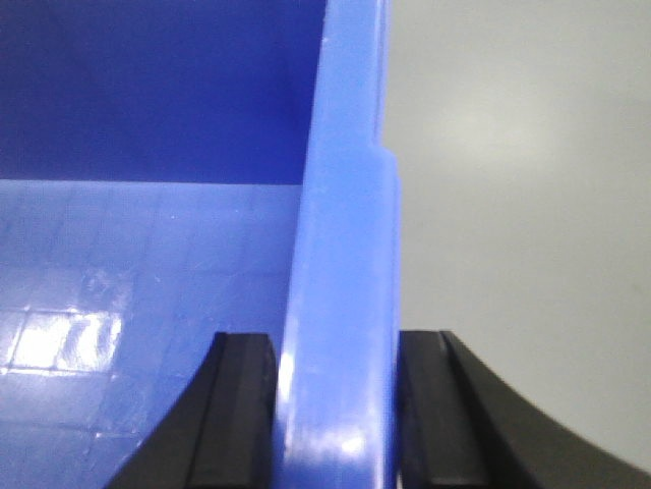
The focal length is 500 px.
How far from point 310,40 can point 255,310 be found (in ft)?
0.484

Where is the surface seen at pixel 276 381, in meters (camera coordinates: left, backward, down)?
(0.009, -0.102, 0.031)

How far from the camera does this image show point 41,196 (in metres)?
0.333

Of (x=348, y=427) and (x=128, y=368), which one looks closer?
(x=348, y=427)

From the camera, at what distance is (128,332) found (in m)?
0.282

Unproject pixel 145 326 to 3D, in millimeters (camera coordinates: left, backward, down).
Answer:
(98, -282, 56)

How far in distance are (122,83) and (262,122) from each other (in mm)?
69

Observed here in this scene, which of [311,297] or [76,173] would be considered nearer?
[311,297]

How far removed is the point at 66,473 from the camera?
0.253 metres

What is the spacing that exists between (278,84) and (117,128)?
9.9 centimetres

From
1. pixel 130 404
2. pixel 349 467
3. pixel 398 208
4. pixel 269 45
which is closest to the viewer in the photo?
pixel 349 467

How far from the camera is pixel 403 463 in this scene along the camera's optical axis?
0.093 metres

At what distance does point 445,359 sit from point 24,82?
0.810 feet

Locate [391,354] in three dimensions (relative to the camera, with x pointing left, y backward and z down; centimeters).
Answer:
(-1.4, -10.0, 2.5)

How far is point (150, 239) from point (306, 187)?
0.216m

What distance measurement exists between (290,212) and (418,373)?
0.218 m

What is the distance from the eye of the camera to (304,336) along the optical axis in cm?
9.9

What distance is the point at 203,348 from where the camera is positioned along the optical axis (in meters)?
0.275

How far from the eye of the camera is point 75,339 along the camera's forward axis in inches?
11.11

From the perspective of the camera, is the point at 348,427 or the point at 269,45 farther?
the point at 269,45

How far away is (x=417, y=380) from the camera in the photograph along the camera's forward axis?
96 mm

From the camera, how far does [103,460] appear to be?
25.5 cm

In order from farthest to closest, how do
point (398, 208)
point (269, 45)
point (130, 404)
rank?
point (130, 404) > point (269, 45) > point (398, 208)
